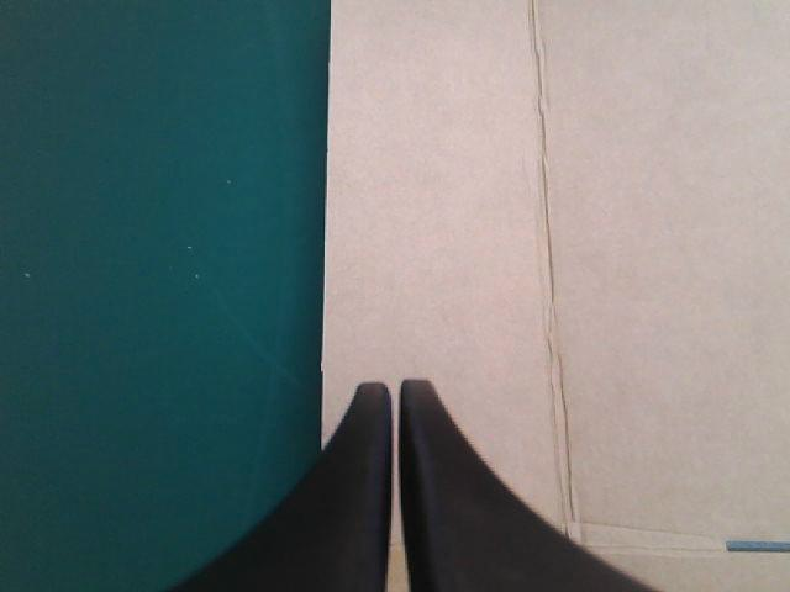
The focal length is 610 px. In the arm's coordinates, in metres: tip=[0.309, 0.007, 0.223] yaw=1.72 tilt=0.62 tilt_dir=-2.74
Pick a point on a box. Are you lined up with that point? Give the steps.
Box: at (617, 246)
Spot straight below the gripper: (461, 414)
Gap right in the image: about 0.079 m
Gap up in the image: about 0.077 m
Image right, in the arm's axes = (cos(yaw), sin(yaw)) = (cos(1.72), sin(1.72)) = (-0.149, 0.989)
Image up, in the arm's axes = (-sin(yaw), cos(yaw)) = (-0.989, -0.149)
Move = gap right * image right + gap up * image up = 0.079 * (-0.149, 0.989) + 0.077 * (-0.989, -0.149) = (-0.088, 0.067) m
Goal = tip + move = (0.309, 0.007) + (-0.088, 0.067) = (0.221, 0.074) m
Distance to move = sqrt((-0.088)^2 + 0.067^2) = 0.111 m
Lined up (within 0.02 m)? 0.111 >= 0.02, so no
